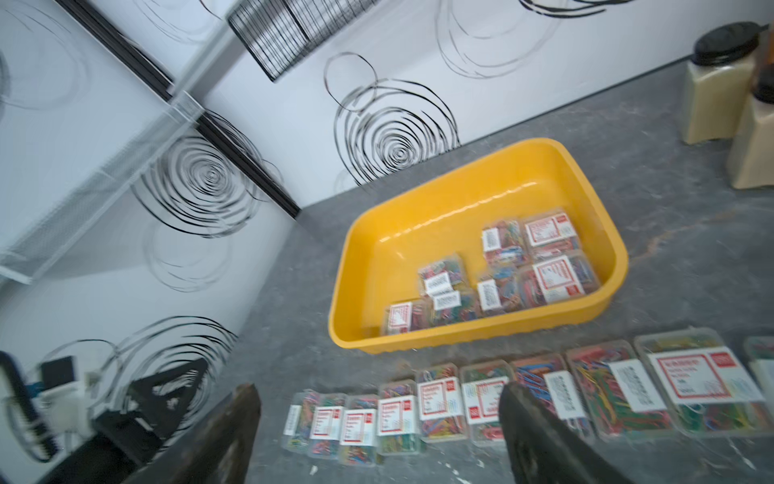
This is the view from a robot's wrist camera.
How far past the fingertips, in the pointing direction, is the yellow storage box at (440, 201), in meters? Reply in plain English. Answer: Measured along the approach axis, the fingertips are short of the yellow storage box at (440, 201) by 0.383 m.
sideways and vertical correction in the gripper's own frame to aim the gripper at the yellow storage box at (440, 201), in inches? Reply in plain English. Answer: The in-plane displacement from the gripper axis to the yellow storage box at (440, 201) amounts to 4.0 in to the right and 2.4 in down.
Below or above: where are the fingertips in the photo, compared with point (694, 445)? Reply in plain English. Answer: The fingertips appear above point (694, 445) in the photo.
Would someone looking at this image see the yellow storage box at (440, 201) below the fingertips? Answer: No.
